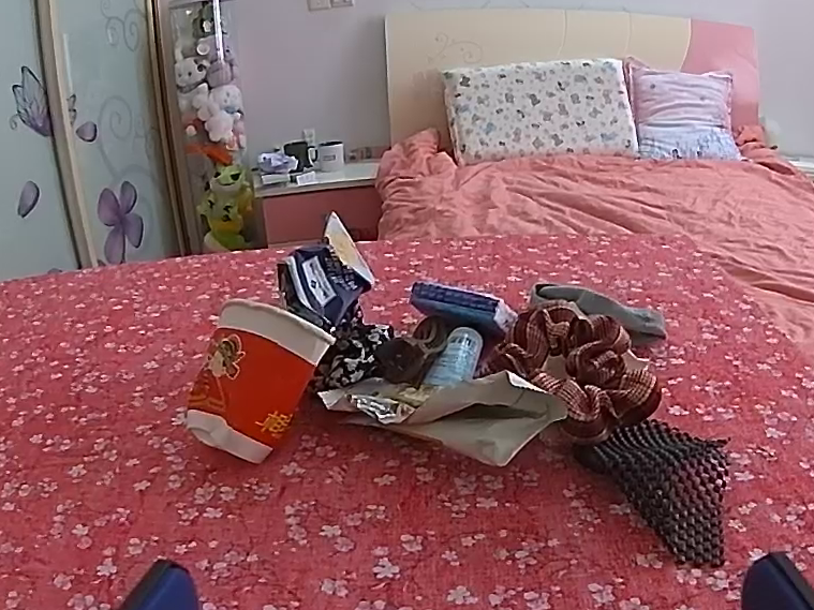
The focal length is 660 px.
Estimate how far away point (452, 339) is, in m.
0.441
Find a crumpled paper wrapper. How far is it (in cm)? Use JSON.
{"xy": [468, 415], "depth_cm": 33.2}
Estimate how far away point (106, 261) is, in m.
1.730
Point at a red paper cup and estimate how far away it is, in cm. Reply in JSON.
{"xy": [253, 383], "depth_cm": 34.8}
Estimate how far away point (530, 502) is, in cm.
33.2
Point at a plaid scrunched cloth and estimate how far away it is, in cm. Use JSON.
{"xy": [586, 361], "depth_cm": 36.3}
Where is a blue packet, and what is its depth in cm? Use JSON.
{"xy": [323, 276], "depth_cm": 38.9}
